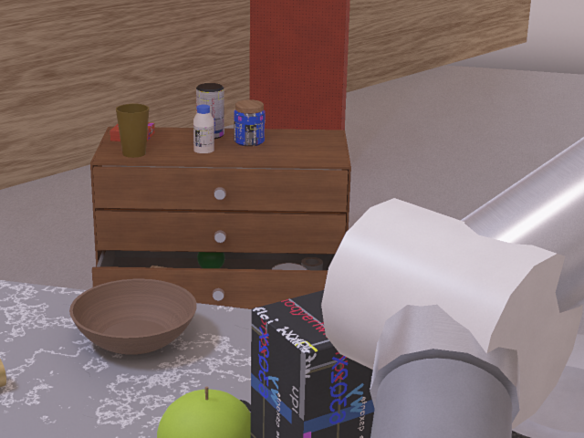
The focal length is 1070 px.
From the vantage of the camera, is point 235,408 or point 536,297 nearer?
point 536,297

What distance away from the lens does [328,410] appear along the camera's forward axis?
2.324ft

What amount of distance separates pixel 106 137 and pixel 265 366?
6.125 feet

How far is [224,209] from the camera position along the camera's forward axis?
94.29 inches

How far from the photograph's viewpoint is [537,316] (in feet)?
1.918

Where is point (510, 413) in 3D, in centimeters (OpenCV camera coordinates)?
(11.3, 10.0, 55.2)

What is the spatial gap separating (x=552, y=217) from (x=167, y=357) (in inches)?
19.03

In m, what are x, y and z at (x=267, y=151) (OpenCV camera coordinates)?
(-0.056, -0.157, 2.460)

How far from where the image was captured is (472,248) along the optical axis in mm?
586

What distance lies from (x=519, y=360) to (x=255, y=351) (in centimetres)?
22.0

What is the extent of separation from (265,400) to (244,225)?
1673 mm

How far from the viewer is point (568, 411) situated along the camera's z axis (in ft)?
2.969

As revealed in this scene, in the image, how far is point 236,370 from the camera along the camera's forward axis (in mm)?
960

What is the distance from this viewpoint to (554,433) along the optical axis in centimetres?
86.1

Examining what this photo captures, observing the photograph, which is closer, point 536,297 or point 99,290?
point 536,297

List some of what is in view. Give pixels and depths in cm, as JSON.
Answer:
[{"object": "bowl", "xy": [133, 315], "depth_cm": 103.7}]

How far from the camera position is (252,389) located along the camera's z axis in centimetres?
75.9

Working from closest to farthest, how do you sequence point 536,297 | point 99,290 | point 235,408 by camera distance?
1. point 536,297
2. point 235,408
3. point 99,290
